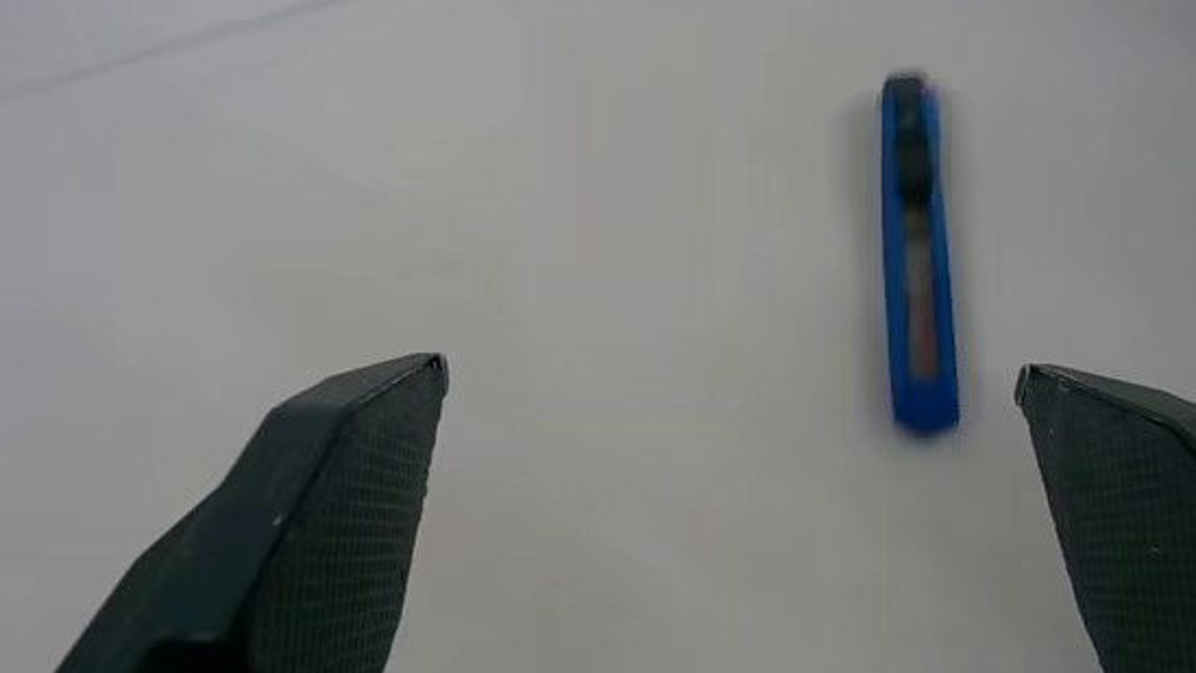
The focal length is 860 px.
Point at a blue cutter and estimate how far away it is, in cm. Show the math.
Position in the image: (913, 201)
Edges: (884, 256), (947, 252)
Size in the image = √((947 − 884)² + (256 − 252)²) = 63 px
Real size ≈ 1.5 cm
Depth = focal length × real size ÷ size in the image = 860 × 1.5 ÷ 63 = 20.5 cm
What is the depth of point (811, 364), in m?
0.187
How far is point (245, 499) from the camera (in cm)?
6.4
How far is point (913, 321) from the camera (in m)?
0.191
